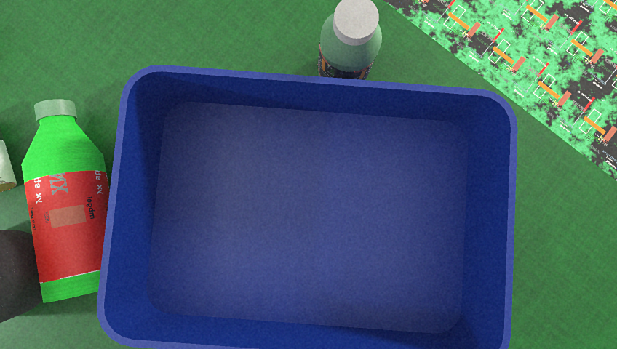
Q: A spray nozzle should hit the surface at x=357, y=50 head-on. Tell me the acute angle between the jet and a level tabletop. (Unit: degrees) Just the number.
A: 24
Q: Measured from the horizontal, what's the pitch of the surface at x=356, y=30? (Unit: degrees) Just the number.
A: 0
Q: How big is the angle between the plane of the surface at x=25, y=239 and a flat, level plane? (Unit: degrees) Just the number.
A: 88
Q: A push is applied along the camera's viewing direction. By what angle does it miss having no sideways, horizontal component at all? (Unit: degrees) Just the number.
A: 6
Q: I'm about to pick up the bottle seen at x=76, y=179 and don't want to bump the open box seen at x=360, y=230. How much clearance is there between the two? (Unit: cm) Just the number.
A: 0.6
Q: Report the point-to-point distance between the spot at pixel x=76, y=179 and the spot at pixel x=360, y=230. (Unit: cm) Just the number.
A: 23.4
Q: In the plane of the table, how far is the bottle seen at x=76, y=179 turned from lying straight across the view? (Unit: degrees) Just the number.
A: 78
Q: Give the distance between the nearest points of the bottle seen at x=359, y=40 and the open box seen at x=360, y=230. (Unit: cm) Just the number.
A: 1.3
